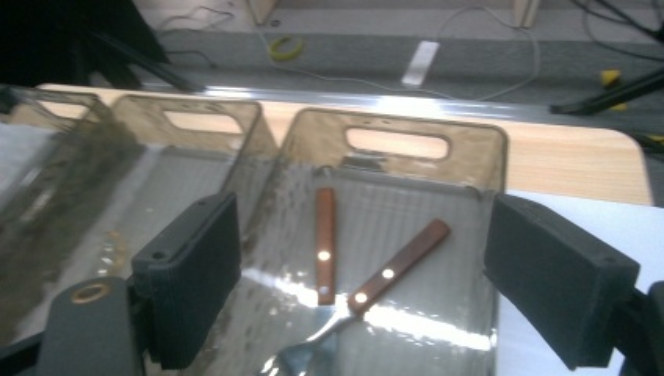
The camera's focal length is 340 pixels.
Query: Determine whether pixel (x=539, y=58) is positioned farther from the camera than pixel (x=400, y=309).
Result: Yes
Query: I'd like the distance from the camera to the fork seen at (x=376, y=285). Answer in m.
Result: Roughly 0.26m
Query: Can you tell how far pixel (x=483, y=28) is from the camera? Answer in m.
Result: Roughly 1.39m
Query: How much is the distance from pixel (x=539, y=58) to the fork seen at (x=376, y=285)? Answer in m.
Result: Roughly 1.35m
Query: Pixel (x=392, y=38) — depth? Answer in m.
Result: Roughly 1.46m
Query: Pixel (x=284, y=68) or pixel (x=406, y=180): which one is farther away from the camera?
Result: Pixel (x=284, y=68)
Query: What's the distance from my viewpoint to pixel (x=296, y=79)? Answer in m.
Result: Roughly 1.42m
